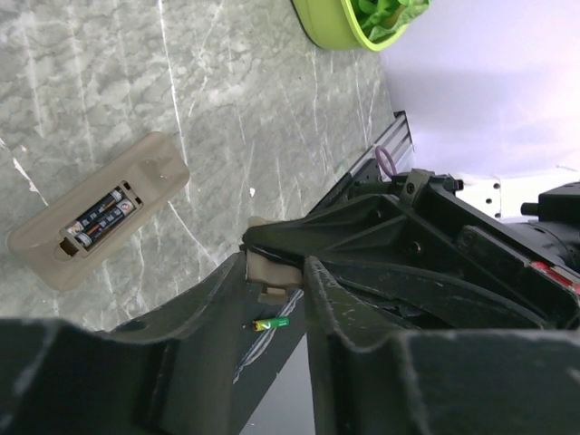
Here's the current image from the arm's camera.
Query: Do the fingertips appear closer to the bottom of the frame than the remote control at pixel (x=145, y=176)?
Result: Yes.
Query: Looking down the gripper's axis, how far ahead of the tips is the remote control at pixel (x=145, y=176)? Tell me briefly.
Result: About 10.8 centimeters.
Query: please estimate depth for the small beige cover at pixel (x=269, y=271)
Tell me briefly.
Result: It's 15.7 centimeters away.
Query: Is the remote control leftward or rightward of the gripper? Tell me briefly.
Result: Left, I think.
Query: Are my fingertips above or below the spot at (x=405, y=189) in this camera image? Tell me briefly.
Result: The fingertips appear below the spot at (x=405, y=189) in the camera image.
